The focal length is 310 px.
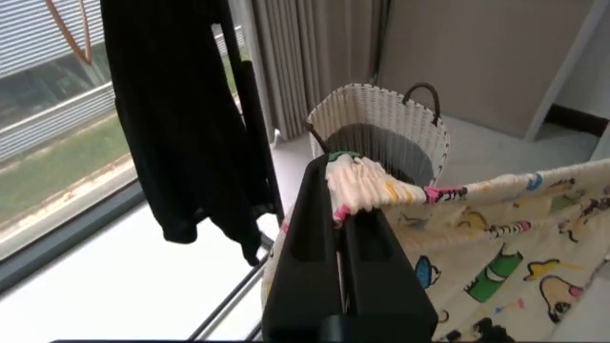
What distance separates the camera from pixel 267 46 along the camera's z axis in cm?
124.5

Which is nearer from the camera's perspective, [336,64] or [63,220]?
[63,220]

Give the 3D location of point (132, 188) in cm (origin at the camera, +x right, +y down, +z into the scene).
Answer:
(-68.5, 6.8, 124.4)

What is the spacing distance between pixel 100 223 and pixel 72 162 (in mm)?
248

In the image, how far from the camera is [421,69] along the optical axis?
1570mm

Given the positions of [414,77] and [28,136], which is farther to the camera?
[414,77]

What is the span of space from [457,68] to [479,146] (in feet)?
1.268

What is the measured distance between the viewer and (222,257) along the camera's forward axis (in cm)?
107.2

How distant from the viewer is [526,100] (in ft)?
4.421

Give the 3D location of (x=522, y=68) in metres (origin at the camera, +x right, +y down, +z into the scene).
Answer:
(0.935, -0.440, 1.308)

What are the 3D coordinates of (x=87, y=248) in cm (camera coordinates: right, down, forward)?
(-79.0, 28.2, 112.5)

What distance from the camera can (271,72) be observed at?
1.313 m

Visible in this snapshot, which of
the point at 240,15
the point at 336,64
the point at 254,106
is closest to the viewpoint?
the point at 254,106

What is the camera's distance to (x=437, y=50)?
58.62 inches

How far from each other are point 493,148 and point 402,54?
0.641m

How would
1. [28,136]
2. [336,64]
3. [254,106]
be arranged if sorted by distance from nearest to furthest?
[254,106] < [28,136] < [336,64]

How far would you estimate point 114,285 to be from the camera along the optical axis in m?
1.021

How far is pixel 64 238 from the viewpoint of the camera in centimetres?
109.5

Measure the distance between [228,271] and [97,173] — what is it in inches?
24.82

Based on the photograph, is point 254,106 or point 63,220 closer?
point 254,106

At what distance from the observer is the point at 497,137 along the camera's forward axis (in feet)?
4.705

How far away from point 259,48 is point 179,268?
881mm

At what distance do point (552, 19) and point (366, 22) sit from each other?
2.550 feet
